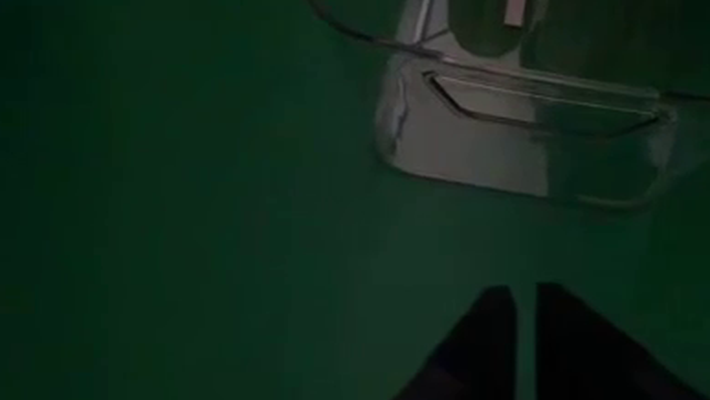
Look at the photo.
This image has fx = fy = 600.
which is nearer, the spot at pixel (265,35) or the spot at pixel (0,360)
=> spot at pixel (0,360)
